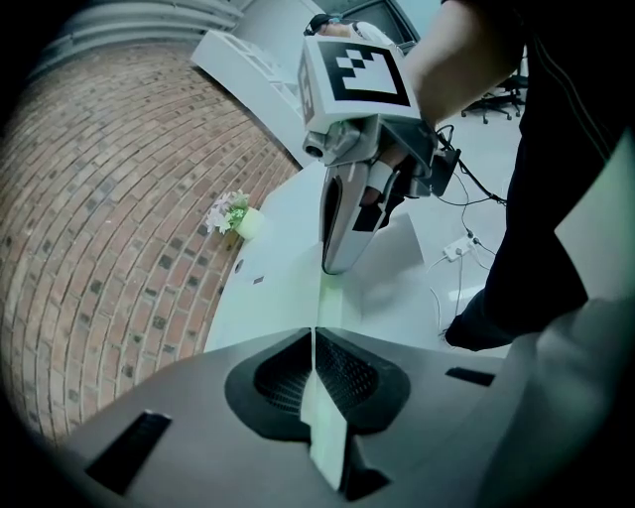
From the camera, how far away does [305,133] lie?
36.90 inches

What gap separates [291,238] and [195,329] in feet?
1.538

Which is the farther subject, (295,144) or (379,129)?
(295,144)

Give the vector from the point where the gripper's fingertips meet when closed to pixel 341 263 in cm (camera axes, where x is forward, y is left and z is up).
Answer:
(2.9, -1.7, 4.4)

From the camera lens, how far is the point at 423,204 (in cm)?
93.2

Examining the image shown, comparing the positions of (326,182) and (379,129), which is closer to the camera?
(379,129)

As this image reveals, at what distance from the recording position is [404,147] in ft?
0.251

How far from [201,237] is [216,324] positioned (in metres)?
0.338

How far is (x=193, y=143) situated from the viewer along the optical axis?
51.6 centimetres

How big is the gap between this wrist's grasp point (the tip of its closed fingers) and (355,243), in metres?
0.069

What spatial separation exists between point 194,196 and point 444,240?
4.299 feet

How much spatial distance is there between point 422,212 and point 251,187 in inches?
44.52

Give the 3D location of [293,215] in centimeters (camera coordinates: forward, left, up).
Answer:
(44.9, 6.8, 11.7)

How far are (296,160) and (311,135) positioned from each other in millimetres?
1305

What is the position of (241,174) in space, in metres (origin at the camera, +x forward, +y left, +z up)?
(0.735, 0.413, 0.449)

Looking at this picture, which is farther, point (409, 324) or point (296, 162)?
point (296, 162)

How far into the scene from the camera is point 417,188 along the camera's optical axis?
0.370ft

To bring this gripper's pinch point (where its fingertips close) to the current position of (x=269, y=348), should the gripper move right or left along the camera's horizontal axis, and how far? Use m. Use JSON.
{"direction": "left", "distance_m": 0.035}

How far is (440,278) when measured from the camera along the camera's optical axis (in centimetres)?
66.9

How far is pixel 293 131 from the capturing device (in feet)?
3.052

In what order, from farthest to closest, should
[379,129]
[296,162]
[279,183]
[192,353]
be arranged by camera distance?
1. [296,162]
2. [279,183]
3. [192,353]
4. [379,129]

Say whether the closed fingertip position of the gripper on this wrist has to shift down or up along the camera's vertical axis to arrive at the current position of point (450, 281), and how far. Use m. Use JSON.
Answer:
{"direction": "down", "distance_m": 0.091}

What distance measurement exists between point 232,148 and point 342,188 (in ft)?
3.175

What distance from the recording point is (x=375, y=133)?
0.069m

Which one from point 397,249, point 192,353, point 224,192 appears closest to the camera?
point 397,249

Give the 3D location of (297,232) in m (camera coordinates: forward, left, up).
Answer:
(0.381, 0.046, 0.055)

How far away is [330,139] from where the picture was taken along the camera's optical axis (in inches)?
4.08
